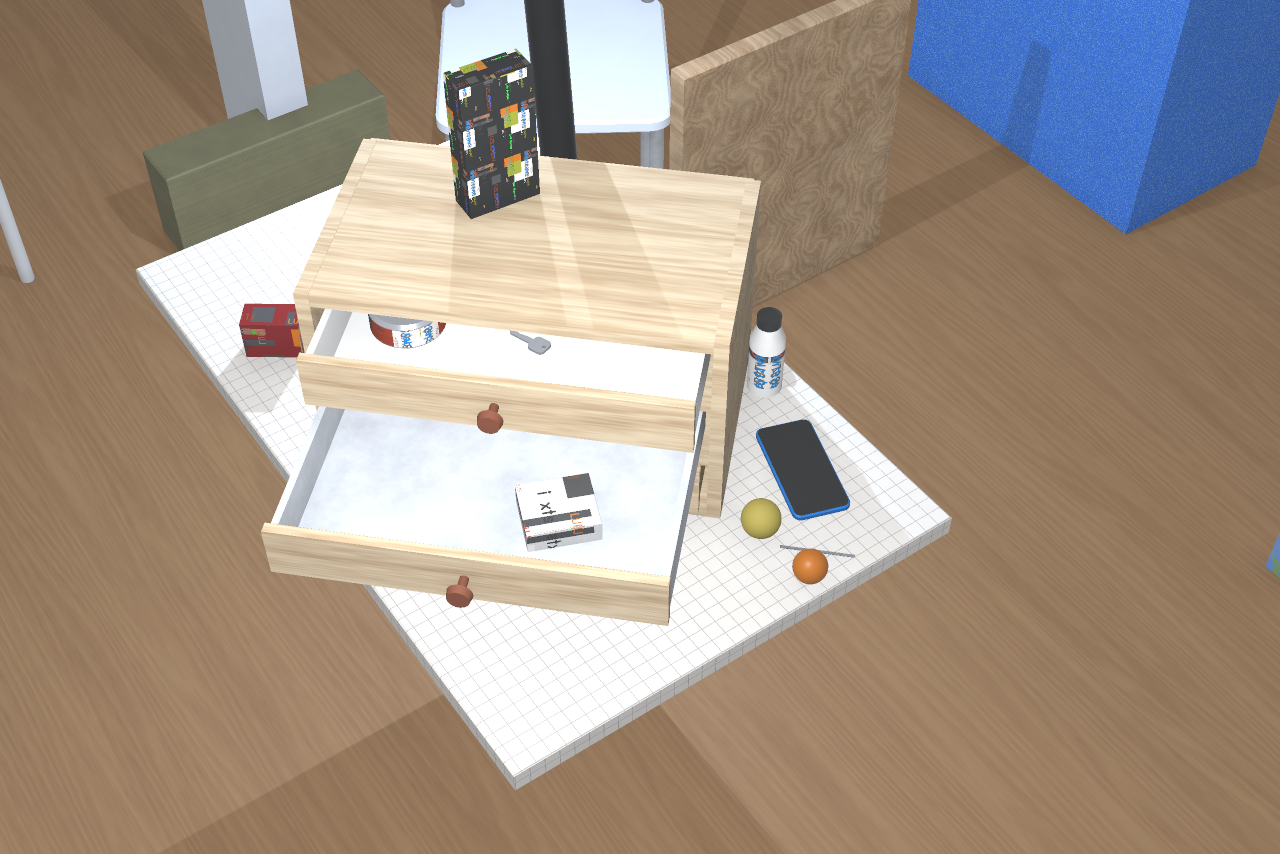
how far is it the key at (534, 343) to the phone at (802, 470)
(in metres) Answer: 0.36 metres.
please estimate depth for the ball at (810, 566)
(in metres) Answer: 1.85 metres.
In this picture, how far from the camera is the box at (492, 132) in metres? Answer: 1.81 metres.
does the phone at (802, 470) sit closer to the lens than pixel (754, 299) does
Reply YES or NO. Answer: YES.
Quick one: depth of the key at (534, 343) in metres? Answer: 1.86 metres.
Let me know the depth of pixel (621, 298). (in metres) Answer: 1.79 metres.
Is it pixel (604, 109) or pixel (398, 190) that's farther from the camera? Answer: Pixel (604, 109).
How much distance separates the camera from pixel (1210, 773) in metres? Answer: 2.71 metres.
